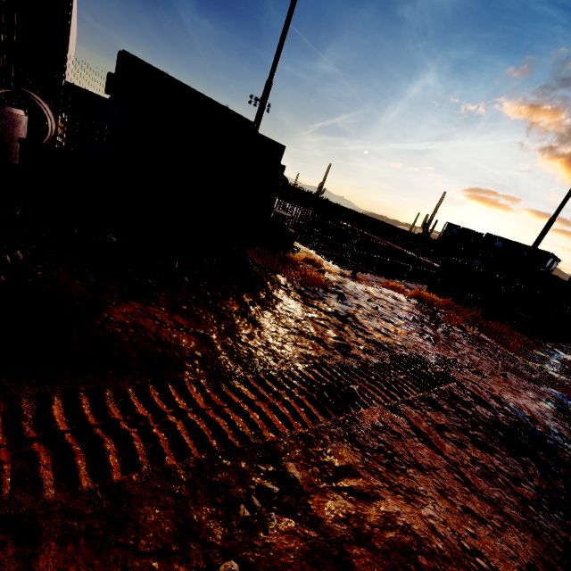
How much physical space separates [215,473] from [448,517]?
171 centimetres

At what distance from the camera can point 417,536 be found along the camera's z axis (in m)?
1.74

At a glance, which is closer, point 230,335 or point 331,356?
point 230,335

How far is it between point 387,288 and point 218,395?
8.38 m

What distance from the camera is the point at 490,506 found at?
2492 mm

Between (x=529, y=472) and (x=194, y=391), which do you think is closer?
(x=194, y=391)

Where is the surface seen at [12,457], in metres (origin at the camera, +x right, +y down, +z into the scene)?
(-1.49, 0.94, 1.56)

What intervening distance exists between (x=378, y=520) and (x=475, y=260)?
34668mm

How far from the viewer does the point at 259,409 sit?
97.1 inches

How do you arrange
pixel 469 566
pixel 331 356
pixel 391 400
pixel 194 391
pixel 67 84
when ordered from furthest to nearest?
1. pixel 67 84
2. pixel 331 356
3. pixel 391 400
4. pixel 194 391
5. pixel 469 566

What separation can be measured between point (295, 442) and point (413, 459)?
3.97 ft

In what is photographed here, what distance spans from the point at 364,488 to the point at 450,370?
11.7 feet

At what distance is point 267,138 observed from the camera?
7.82 m

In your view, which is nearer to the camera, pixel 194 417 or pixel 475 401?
pixel 194 417

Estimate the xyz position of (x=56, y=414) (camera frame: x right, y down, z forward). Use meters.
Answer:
(-1.45, 0.82, 1.81)

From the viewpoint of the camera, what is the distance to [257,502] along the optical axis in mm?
1749

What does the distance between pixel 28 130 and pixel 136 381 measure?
32.7 metres

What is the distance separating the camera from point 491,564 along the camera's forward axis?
1.84 m

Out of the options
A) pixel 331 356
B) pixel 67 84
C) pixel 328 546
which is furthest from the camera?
pixel 67 84

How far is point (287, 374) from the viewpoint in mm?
3145

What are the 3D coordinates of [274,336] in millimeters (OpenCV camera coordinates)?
(-150, 691, 3848)

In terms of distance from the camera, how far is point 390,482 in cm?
226

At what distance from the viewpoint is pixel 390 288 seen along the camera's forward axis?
9961 millimetres
